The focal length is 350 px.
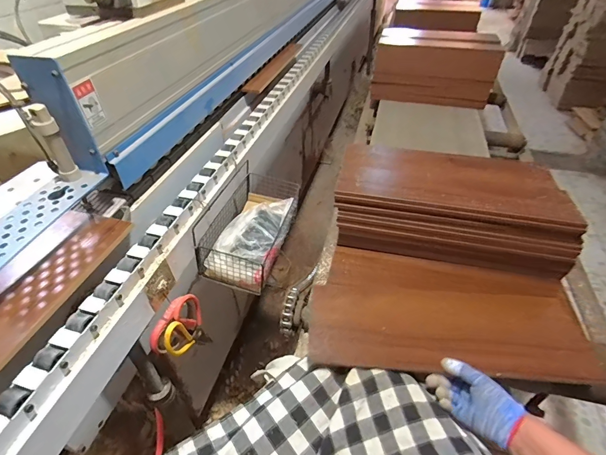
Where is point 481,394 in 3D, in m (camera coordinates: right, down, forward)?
(0.266, 0.249, 0.520)

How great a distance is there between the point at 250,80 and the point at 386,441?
969 mm

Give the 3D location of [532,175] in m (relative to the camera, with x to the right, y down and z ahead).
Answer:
(0.534, -0.120, 0.814)

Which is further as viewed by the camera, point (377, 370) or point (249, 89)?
point (249, 89)

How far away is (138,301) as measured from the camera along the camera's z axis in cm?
50.9

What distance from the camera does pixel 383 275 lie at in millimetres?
741

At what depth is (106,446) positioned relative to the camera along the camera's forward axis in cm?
112.4

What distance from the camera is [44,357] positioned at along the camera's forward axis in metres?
0.394

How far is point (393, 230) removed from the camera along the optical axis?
759mm

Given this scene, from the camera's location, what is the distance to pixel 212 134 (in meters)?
0.883

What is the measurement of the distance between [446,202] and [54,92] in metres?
0.691

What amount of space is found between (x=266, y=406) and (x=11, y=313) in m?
0.379

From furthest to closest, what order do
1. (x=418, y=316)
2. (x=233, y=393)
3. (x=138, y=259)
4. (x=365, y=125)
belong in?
(x=365, y=125)
(x=233, y=393)
(x=418, y=316)
(x=138, y=259)

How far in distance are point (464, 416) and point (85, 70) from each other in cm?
90.4

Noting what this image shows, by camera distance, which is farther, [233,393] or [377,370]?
[233,393]

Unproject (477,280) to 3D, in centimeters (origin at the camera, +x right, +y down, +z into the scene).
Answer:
(37.0, 11.2, 73.9)

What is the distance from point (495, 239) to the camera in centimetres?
71.9

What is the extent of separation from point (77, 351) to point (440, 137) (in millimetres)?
1360

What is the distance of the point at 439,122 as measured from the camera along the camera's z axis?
138.8 centimetres

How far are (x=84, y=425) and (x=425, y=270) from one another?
2.342 ft

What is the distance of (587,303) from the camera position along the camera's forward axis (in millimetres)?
846

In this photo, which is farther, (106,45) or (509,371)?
(106,45)

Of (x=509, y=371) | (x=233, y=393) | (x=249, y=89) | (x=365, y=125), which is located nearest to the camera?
(x=509, y=371)
